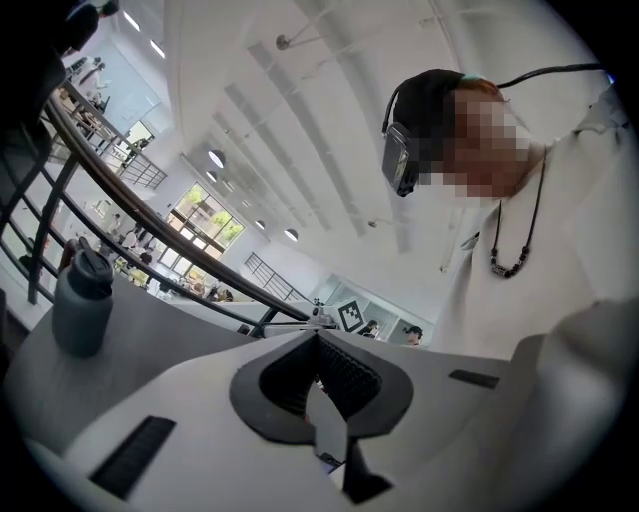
[request] Which object has the greater depth, point [371, 169] or point [294, 248]?
[reply] point [294, 248]
[request] Is it point [267, 224] or point [319, 233] that's farther from the camera?
[reply] point [267, 224]
[request] Depth to point [270, 275], please. Answer in meters.
[reply] 5.28
[request] Compare the depth of point [436, 267] and point [255, 213]; which is closer to the camera?
[reply] point [436, 267]
